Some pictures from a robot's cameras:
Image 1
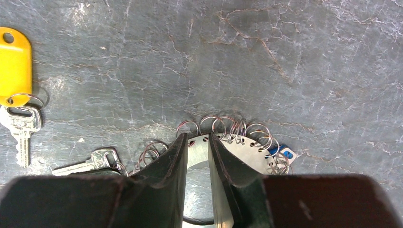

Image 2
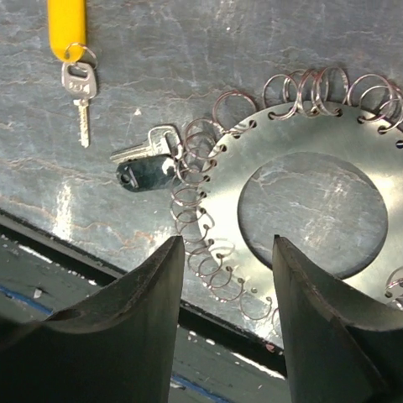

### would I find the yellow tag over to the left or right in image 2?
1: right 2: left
2

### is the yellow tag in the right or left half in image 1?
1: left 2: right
1

